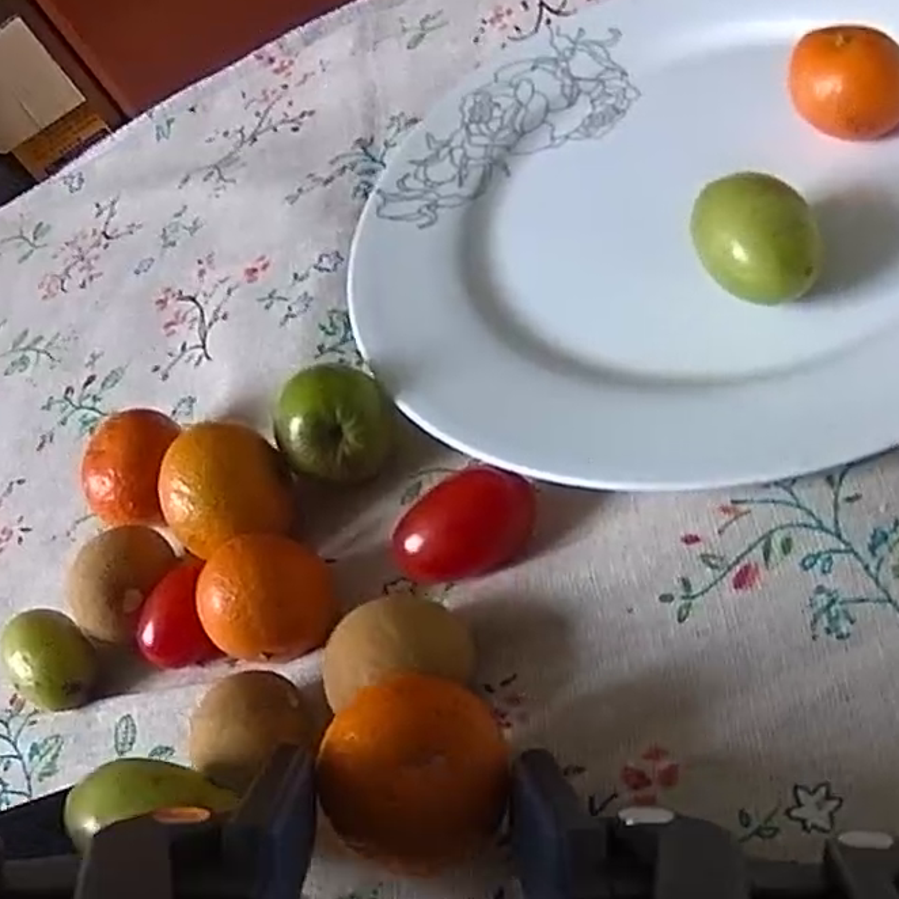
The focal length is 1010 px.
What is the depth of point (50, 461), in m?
0.325
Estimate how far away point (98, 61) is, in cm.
40.7
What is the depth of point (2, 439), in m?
0.347
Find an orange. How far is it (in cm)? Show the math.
Pixel: (412, 766)
Edge pixels: (387, 859), (439, 678)
Apparent size = √((439 − 387)² + (859 − 678)²) = 188 px
Physical size ≈ 2.7 cm
Depth = focal length × physical size / apparent size = 1010 × 2.7 / 188 = 14.5 cm
